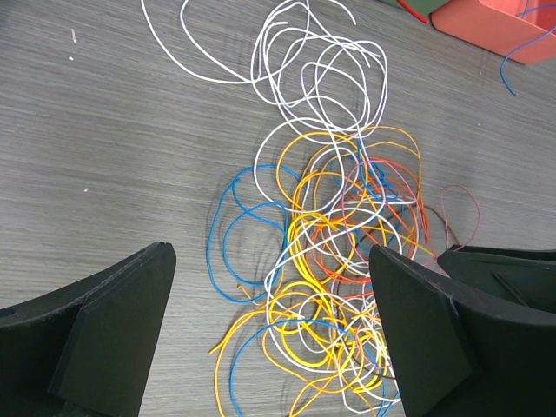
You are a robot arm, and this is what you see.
Operator check: the orange bin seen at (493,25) left or right of TCP?
1. left
2. right

2

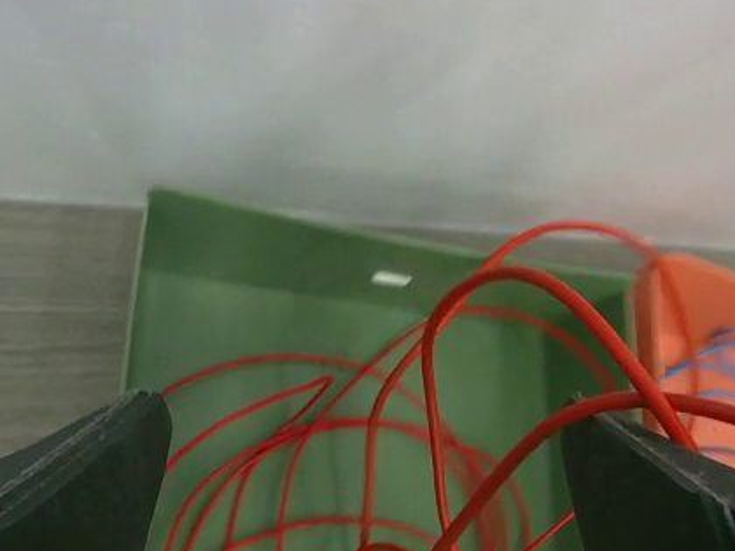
Operator check: the green tray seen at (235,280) left or right of TCP?
1. left
2. right

1

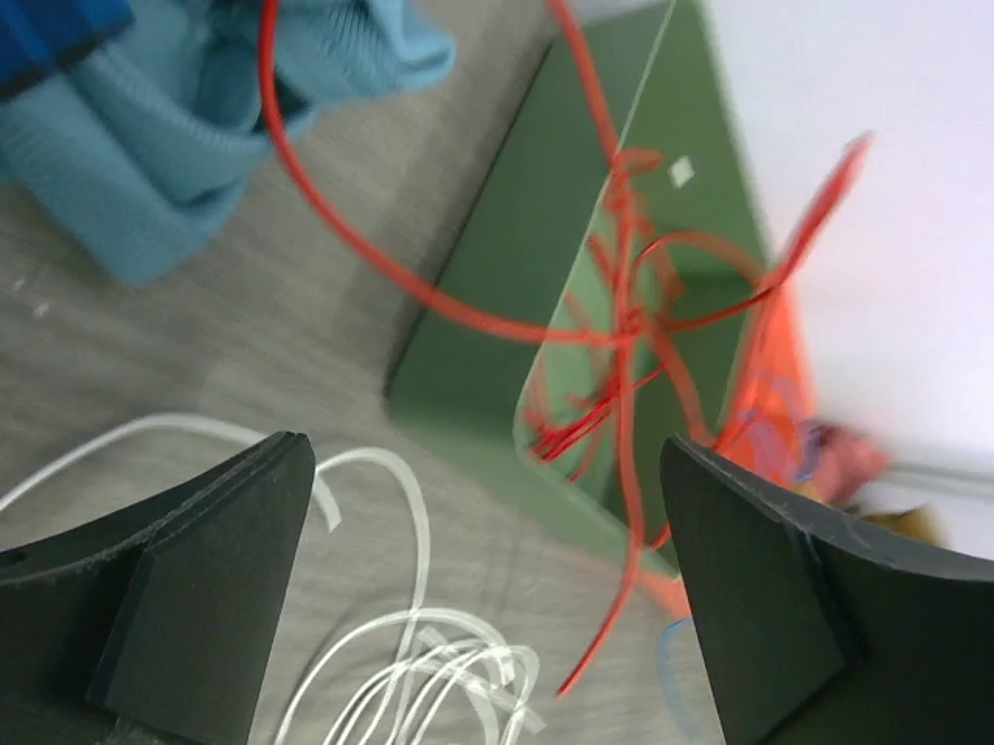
Operator check: the blue plaid cloth seen at (47,34) left or right of TCP?
1. right
2. left

2

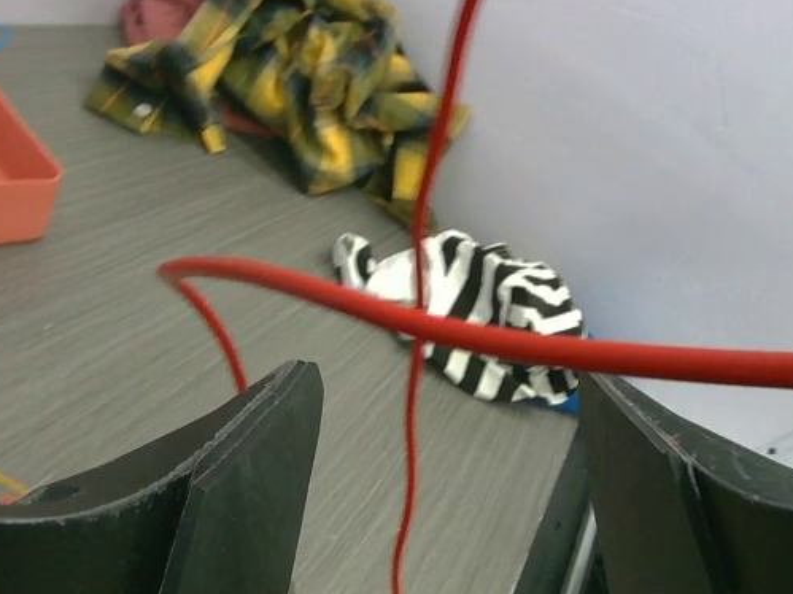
Operator check: the striped cloth seen at (480,285) left or right of TCP?
1. right
2. left

1

